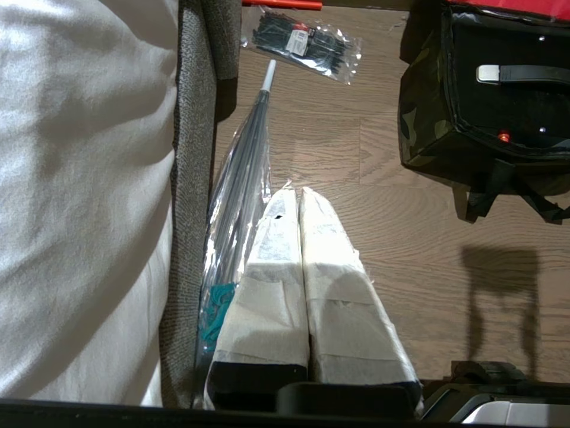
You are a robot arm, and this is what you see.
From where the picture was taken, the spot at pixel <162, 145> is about 31 cm away.
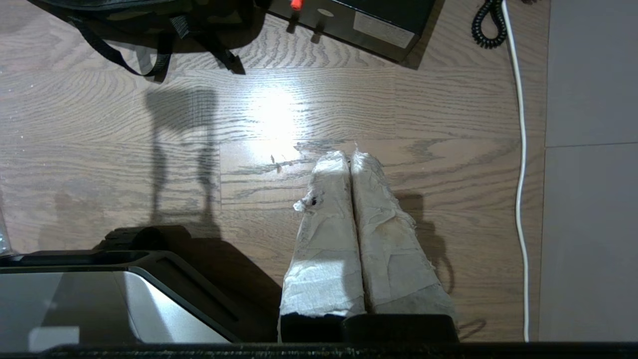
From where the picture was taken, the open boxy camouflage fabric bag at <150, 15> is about 45 cm away.
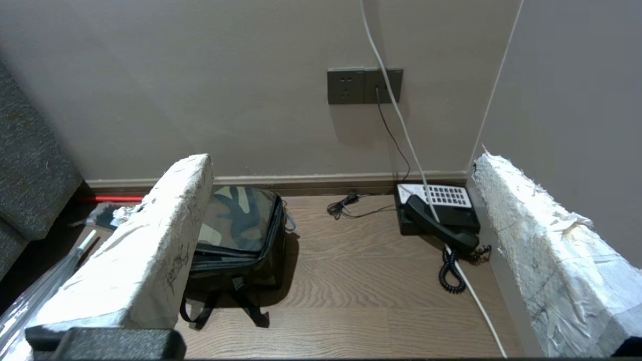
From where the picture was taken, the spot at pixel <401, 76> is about 81 cm away.
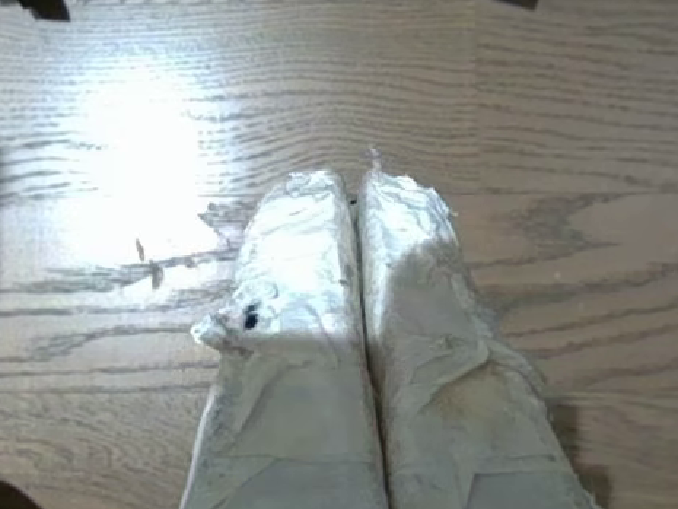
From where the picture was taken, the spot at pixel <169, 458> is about 62 cm away.
